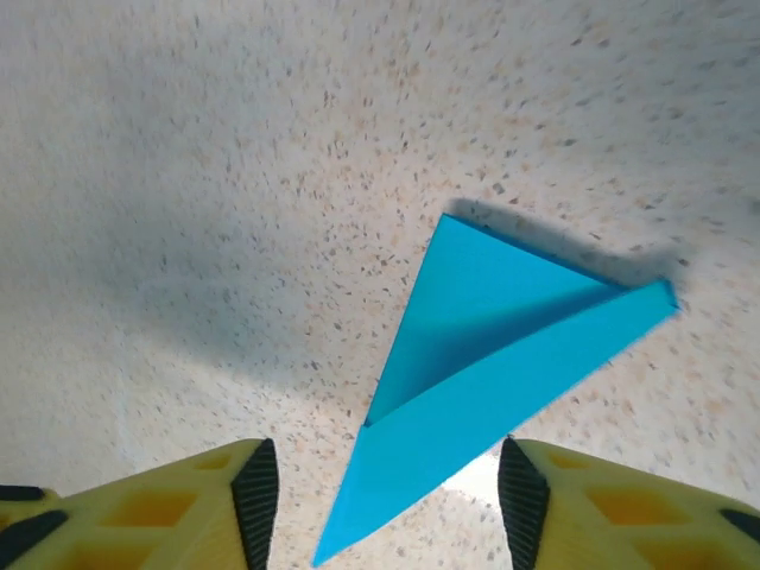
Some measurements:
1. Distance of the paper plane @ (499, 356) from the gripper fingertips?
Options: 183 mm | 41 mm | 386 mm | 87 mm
87 mm
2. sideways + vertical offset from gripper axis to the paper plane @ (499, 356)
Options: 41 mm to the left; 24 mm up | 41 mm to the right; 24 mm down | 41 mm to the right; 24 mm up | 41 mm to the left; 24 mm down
41 mm to the right; 24 mm down
